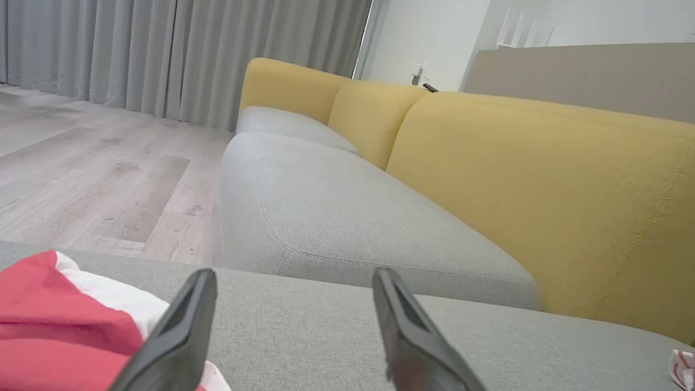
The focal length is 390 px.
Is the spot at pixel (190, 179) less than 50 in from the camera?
No
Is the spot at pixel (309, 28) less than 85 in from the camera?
No
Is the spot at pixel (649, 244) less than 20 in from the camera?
No
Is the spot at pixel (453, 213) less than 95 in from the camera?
Yes
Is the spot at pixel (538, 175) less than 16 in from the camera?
No
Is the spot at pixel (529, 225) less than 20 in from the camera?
No
